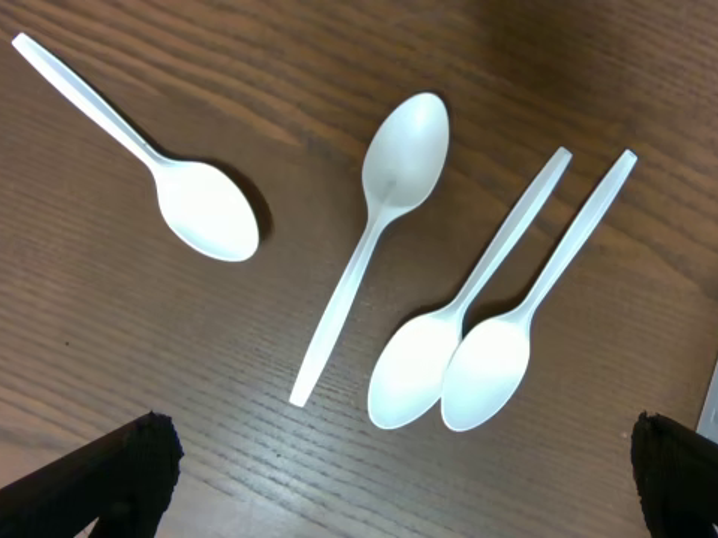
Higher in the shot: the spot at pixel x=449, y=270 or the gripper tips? the spot at pixel x=449, y=270
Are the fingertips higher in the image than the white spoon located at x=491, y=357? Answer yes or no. no
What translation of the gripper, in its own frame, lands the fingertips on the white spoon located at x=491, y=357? 4.6 centimetres right; 7.2 centimetres down; 12.5 centimetres forward
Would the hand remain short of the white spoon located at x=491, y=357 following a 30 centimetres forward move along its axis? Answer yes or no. no
